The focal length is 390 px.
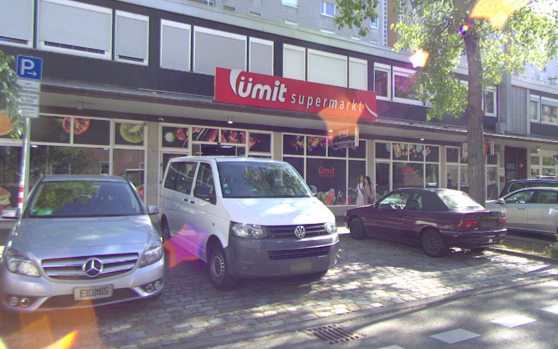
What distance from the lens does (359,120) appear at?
46.9 feet

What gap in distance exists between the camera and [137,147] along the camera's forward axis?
1270 cm

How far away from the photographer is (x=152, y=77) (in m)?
12.9

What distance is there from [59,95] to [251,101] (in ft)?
17.0

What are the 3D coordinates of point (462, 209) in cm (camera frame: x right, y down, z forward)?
(393, 71, 843)

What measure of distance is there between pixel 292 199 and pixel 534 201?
28.6 feet

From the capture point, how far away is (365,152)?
17.2m

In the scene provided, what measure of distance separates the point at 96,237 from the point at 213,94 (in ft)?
25.0

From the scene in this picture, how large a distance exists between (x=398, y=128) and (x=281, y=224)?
450 inches

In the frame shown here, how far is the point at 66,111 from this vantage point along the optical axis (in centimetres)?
1173

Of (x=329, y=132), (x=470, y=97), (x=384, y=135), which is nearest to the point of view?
(x=470, y=97)

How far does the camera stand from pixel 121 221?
5.19 meters

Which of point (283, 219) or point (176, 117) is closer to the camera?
point (283, 219)

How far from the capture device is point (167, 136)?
13182 mm

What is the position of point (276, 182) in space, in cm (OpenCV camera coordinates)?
(-5, 14, 771)

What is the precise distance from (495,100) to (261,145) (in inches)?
566

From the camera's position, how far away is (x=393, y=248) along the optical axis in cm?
916

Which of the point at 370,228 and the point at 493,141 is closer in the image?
the point at 370,228

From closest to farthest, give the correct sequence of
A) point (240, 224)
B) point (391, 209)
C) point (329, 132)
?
point (240, 224)
point (391, 209)
point (329, 132)

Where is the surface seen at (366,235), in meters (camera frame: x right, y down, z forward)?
(2.47, 1.64, 11.06)

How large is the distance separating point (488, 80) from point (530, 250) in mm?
4242

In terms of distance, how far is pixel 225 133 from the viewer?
14.1 m
